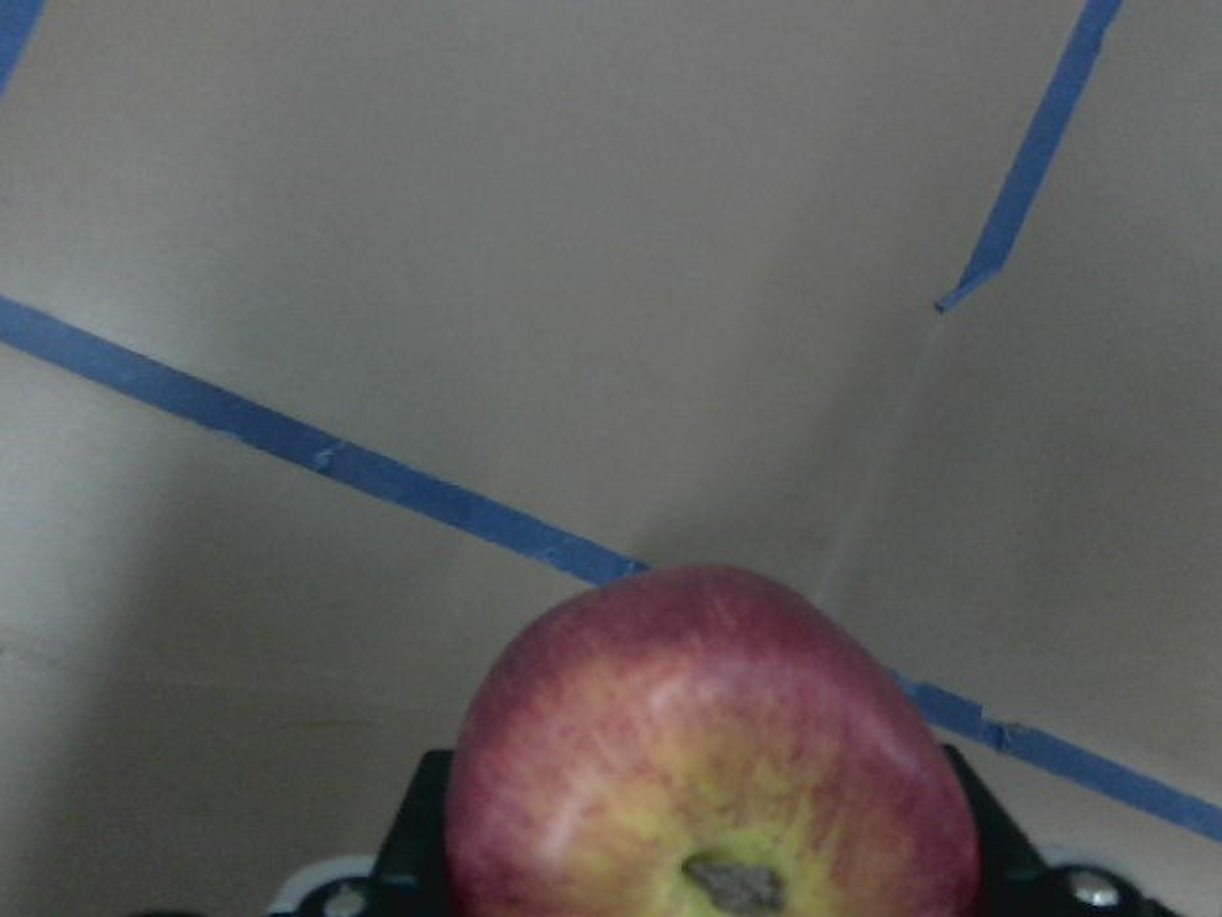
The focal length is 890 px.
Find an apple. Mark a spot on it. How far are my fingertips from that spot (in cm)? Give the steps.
Where the fingertips would meet: pixel (684, 779), depth ≈ 16.0 cm
Apple: pixel (680, 746), depth ≈ 12.3 cm
Ahead = object depth - fingertip depth = 12.3 - 16.0 = -3.7 cm
Right of the fingertips ≈ -0.3 cm
Down from the fingertips ≈ -1.8 cm
Total distance = sqrt(ahead^2 + right^2 + down^2) = sqrt((-3.7)^2 + (-0.3)^2 + (-1.8)^2) = 4.1 cm
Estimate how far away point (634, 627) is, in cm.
13.8
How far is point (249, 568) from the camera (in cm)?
21.7
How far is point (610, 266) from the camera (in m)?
0.226
